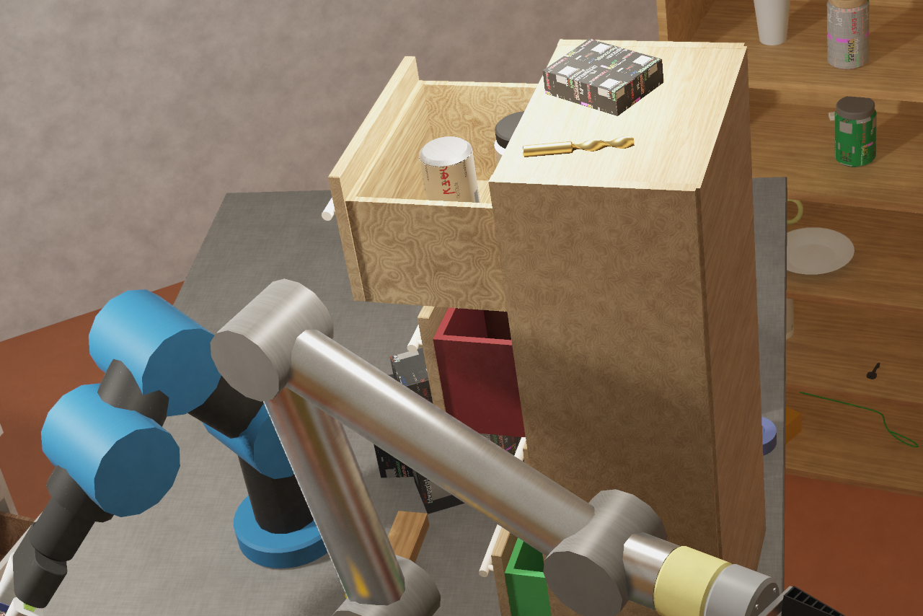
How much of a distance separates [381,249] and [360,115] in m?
2.71

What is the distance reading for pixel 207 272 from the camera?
274.1cm

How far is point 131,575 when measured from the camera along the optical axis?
2198mm

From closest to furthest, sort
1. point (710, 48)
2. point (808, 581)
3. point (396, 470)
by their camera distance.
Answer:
point (710, 48), point (396, 470), point (808, 581)

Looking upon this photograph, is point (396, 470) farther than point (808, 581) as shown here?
No

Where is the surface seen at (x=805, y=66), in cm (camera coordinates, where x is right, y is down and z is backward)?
(60.7, -42.5, -303.3)

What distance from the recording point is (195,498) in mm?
2302

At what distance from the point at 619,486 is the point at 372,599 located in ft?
0.94

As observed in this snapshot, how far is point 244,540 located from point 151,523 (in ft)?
0.55

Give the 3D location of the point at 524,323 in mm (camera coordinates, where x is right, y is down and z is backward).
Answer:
(61, 15, -1673)

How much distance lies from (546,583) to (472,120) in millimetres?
519

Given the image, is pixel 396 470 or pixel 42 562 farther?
pixel 396 470

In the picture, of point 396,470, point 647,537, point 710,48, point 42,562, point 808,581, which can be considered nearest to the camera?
point 647,537

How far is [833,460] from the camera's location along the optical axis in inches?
139.03

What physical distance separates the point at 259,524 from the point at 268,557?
0.05 metres

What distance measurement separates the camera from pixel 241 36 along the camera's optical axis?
412.7 centimetres

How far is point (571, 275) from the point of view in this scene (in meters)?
1.62

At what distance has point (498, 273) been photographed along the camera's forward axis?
1.67 m

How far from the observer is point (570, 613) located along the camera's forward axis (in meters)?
1.91

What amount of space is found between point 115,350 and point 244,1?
2294 millimetres

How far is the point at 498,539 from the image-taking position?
1.93m

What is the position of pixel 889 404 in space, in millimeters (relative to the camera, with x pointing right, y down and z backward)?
(827, 186, -3328)
